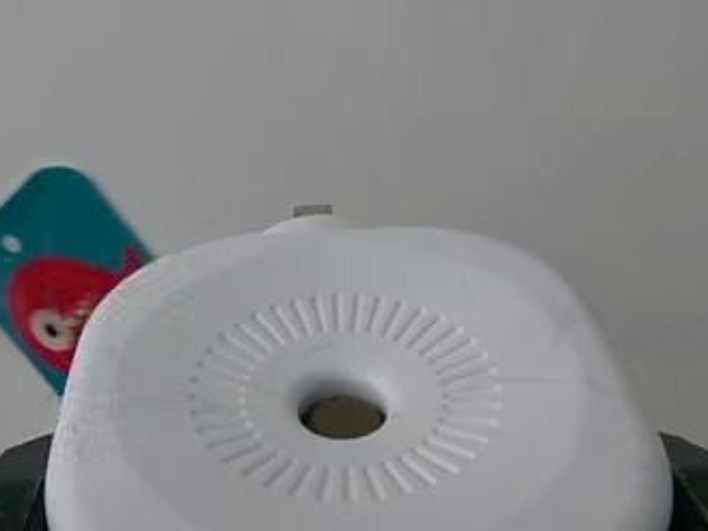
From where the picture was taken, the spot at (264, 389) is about 0.08 m away.
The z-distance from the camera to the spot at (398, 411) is 0.08 m.
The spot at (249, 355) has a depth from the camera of 0.08 m.
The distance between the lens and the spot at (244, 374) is 0.08 m.
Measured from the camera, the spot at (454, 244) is 0.10 m away.
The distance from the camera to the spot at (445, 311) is 0.09 m.
